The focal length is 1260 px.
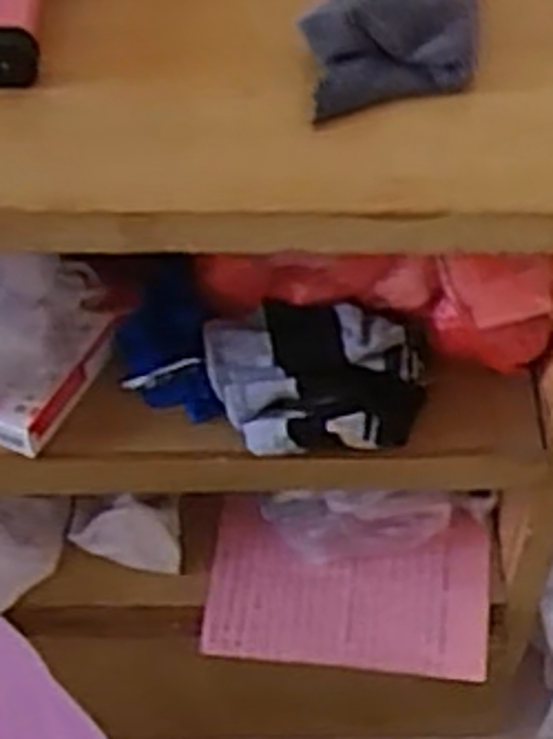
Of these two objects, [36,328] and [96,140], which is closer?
[96,140]

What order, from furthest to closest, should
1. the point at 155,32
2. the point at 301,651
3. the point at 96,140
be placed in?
1. the point at 301,651
2. the point at 155,32
3. the point at 96,140

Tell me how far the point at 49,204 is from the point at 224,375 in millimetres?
208

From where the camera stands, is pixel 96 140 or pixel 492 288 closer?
pixel 96 140

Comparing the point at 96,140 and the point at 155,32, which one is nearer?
the point at 96,140

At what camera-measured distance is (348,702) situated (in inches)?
38.69

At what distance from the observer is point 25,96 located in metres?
0.648

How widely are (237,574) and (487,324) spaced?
298mm

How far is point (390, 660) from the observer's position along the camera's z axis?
35.19 inches

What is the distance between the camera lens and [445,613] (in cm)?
91.0

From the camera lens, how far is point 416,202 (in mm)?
588

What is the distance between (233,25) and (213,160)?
105 mm

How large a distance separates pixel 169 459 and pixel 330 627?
215 mm

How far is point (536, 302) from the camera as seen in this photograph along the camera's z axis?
0.738 metres

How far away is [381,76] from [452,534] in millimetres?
416

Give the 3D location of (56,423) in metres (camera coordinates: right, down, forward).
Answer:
(-0.133, 0.033, 0.778)

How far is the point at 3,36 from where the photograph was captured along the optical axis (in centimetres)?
62.7

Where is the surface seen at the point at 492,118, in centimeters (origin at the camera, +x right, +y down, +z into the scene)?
(11.0, -12.7, 63.7)

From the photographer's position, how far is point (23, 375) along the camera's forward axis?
0.757 meters

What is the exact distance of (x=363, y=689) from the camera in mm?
956

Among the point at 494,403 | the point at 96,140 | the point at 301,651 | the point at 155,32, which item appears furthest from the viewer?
the point at 301,651

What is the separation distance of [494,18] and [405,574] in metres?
0.418

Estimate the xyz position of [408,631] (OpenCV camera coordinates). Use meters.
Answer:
(0.096, 0.191, 0.906)
